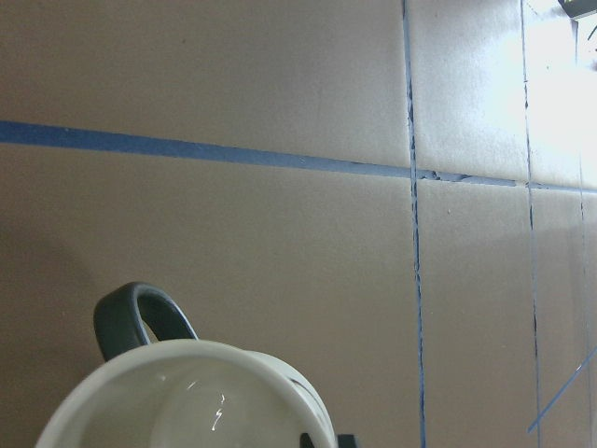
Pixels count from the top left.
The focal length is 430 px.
Pixel column 324, row 425 appears at a camera distance of 16.3 cm.
The distance from the camera to pixel column 7, row 69 comes out to 19.3 cm.
The camera is separated from pixel column 73, row 272 by 21.1 cm.
The distance between the lens and pixel column 32, row 17 is 20.0 cm.
Between pixel column 412, row 48 and pixel column 14, row 105, the one that comes first in depth is pixel column 14, row 105.
The distance between the lens and pixel column 270, row 66 is 30.7 cm.
The straight-line distance between pixel column 14, row 105 and pixel column 412, row 48 is 37.8 cm.
